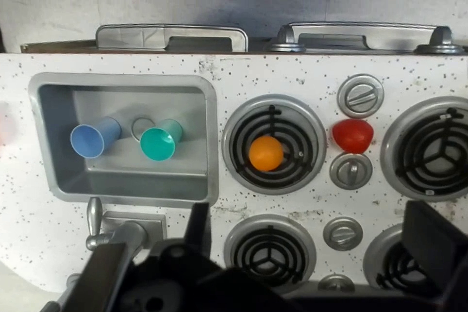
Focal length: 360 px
What is the distance between the camera and the white stove at pixel (297, 203)?
(a) 50.1 centimetres
(b) 33.5 centimetres
(a)
What distance separates the sink at pixel (211, 140) from the camera?
(a) 5.1 centimetres
(b) 10.8 centimetres
(c) 22.8 centimetres
(d) 48.3 centimetres
(d)
If you measured from the camera, would the orange ball at pixel (266, 153) or the blue cup at pixel (94, 138) be closer?
(a) the orange ball
(b) the blue cup
(a)
